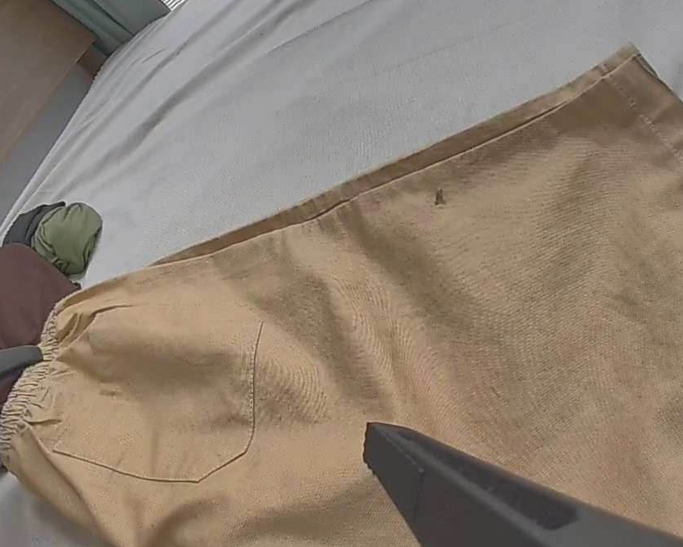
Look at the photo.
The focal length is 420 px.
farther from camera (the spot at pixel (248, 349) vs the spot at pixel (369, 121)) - the spot at pixel (369, 121)
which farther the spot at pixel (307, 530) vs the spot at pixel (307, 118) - the spot at pixel (307, 118)
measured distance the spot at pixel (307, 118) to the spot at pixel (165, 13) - 1.069 m
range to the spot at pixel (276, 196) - 0.334 m
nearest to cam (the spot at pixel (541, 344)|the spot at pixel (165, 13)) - the spot at pixel (541, 344)
